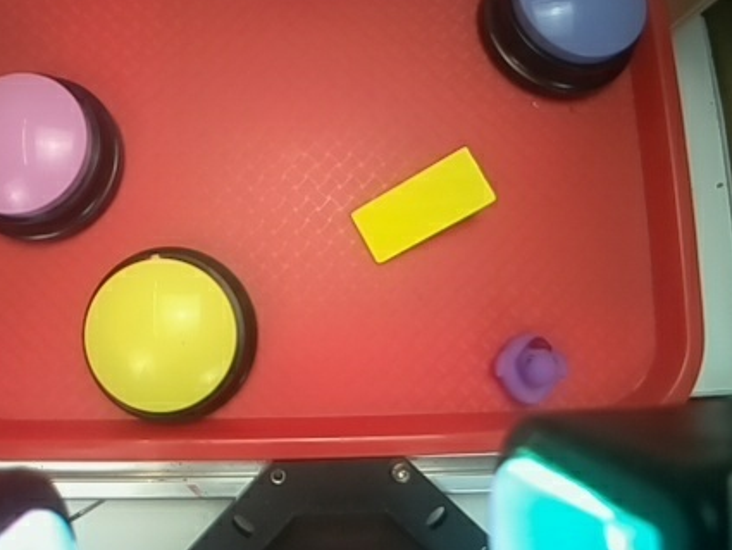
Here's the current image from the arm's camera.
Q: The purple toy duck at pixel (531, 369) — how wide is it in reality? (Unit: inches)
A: 1.3in
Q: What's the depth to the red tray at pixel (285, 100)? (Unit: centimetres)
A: 30.3cm
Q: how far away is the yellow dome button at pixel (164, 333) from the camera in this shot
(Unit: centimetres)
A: 25.8cm
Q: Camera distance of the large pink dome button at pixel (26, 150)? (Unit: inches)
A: 10.4in
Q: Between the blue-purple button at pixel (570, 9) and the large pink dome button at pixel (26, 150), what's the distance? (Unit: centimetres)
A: 27.5cm
